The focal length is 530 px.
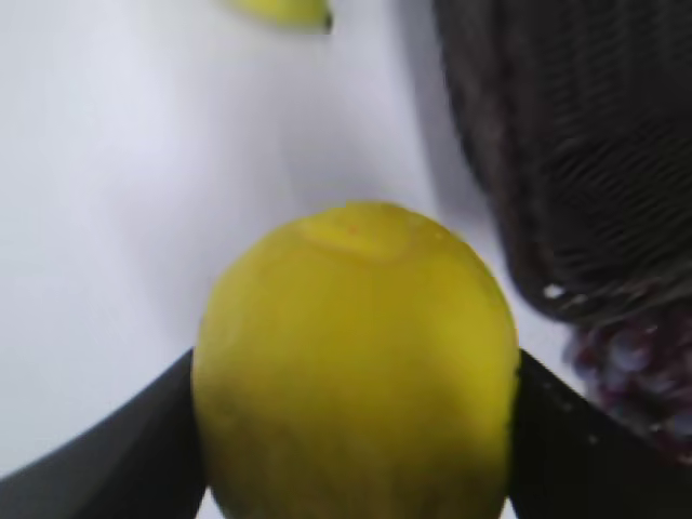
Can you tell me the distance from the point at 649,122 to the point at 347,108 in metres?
0.164

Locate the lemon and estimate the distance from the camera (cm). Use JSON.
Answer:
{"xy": [357, 369], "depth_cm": 9.0}

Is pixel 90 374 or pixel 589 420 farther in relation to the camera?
pixel 90 374

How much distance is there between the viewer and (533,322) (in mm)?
341

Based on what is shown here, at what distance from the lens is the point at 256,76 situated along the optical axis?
9.98 inches

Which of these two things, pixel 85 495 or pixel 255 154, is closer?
pixel 85 495

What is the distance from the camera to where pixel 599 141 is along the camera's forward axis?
283 mm

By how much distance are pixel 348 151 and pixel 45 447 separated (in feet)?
0.710

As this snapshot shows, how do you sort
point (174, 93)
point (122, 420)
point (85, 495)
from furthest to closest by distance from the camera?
point (174, 93)
point (122, 420)
point (85, 495)

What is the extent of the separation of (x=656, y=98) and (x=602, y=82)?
34mm

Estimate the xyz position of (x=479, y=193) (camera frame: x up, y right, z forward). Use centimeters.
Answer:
(2.8, 7.7, 30.5)

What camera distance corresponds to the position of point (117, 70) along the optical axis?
23.6 cm

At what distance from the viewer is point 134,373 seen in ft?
0.909

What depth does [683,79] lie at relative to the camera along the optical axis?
0.954 feet

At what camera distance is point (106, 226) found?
9.98 inches

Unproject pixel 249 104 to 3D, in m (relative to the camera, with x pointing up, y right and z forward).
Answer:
(0.066, -0.046, 0.256)

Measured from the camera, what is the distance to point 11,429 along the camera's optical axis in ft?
0.874

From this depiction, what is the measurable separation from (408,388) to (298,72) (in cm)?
20.2
